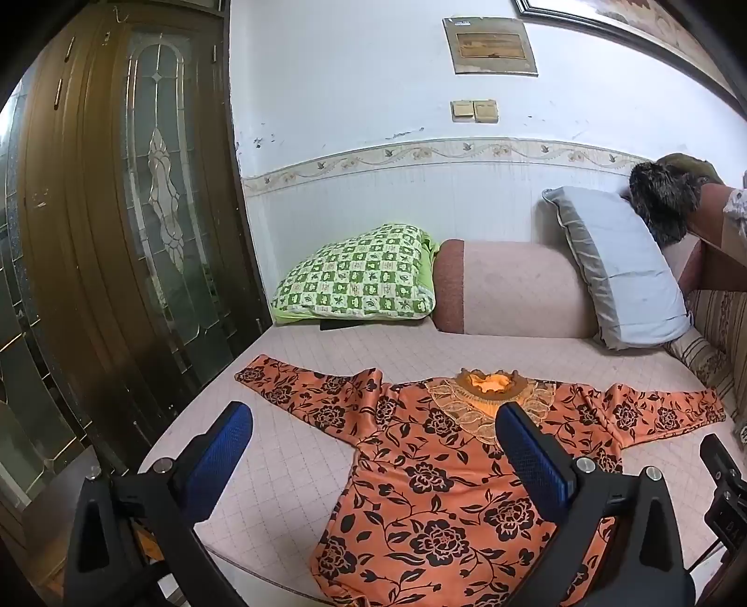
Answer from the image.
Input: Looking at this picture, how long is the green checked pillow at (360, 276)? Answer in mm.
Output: ~461 millimeters
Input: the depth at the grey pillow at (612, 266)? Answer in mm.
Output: ~518 millimeters
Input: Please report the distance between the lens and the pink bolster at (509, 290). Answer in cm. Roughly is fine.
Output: ~71 centimeters
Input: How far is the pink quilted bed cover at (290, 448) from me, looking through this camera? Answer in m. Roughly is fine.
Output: ~0.43 meters
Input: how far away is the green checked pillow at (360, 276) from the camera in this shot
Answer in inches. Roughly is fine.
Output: ~31 inches
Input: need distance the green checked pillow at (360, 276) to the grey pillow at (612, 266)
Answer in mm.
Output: ~691 millimeters
